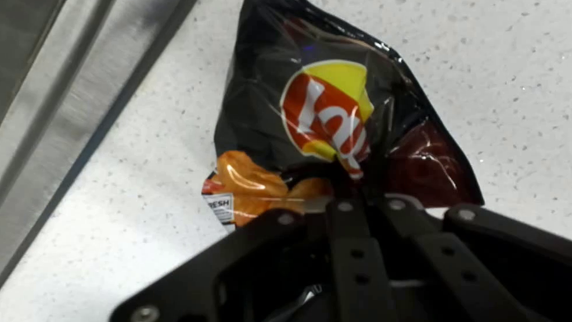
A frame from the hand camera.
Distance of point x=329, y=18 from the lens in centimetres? 15.4
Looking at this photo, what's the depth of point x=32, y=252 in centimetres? 29.4
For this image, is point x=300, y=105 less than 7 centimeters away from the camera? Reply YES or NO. NO
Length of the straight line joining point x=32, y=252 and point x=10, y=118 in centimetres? 10.8
